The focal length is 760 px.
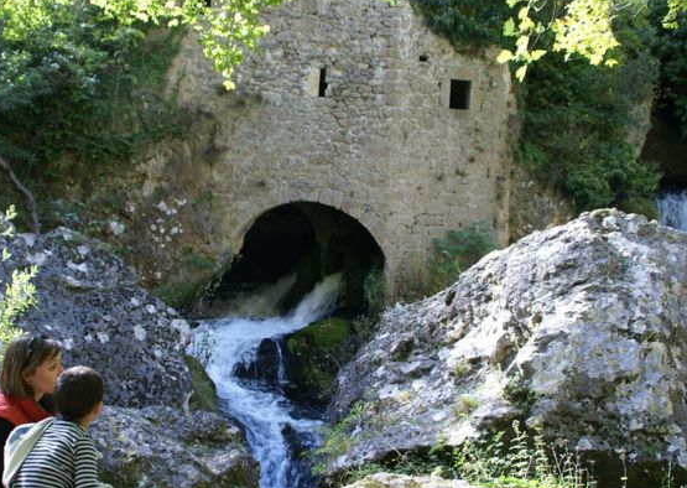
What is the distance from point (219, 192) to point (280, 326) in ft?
8.06

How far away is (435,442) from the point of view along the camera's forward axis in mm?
4660

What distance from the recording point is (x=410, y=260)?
12401mm

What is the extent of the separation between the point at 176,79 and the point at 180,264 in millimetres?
2971

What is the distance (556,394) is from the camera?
4579 millimetres

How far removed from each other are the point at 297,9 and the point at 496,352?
875 centimetres

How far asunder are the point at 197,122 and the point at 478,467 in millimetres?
9198

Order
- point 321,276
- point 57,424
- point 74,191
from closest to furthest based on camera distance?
1. point 57,424
2. point 74,191
3. point 321,276

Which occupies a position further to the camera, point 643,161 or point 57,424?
point 643,161

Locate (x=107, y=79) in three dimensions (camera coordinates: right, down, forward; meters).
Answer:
(-3.69, -2.56, 11.81)

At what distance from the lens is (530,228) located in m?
13.3

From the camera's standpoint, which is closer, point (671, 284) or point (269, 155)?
point (671, 284)

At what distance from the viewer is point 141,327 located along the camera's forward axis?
253 inches

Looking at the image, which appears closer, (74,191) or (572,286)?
(572,286)

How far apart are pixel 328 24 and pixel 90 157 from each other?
4373 mm

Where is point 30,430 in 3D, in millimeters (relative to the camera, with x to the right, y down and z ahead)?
(-1179, 701, 2788)

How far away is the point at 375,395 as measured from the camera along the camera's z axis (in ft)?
18.8

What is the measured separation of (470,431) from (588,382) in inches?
29.7

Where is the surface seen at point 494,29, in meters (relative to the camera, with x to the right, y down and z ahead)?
(2.38, -3.40, 12.44)

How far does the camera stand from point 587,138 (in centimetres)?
1363

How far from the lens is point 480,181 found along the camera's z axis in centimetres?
1274

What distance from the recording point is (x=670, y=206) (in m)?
14.9

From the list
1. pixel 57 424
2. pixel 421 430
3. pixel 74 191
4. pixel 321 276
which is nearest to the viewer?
pixel 57 424
